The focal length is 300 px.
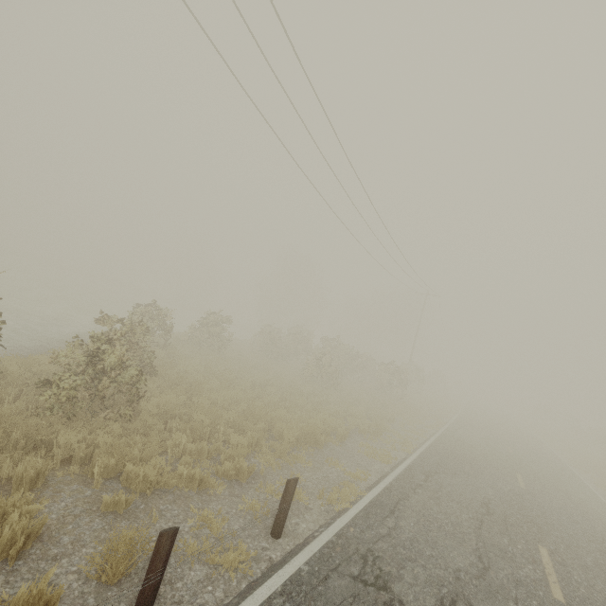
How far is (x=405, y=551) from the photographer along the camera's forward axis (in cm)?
561

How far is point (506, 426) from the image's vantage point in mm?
30312

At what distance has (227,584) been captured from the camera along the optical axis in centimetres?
404

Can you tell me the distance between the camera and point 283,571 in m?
4.38

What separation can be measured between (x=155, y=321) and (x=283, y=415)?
27.8 feet

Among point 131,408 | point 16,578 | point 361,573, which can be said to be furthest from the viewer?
point 131,408

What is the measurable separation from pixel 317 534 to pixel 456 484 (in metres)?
6.72

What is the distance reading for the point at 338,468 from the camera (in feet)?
28.9

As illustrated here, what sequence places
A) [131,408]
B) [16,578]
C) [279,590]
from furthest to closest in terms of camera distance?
[131,408] → [279,590] → [16,578]

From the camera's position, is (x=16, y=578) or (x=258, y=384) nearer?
(x=16, y=578)

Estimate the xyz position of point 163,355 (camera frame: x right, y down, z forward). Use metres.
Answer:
(-6.49, 2.44, 14.09)

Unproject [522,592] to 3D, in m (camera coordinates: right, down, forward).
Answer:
(3.92, 5.17, 5.42)

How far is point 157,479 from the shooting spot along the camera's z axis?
18.2ft

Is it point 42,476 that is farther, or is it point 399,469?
point 399,469

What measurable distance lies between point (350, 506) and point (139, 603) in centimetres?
469

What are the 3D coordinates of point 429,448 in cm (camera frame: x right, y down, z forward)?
(562, 646, 1346)

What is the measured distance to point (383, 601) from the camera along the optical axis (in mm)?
4312

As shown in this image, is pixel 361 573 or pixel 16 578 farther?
pixel 361 573

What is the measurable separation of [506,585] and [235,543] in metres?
4.95

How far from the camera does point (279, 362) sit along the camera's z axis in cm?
2431

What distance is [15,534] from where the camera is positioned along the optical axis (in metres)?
3.56
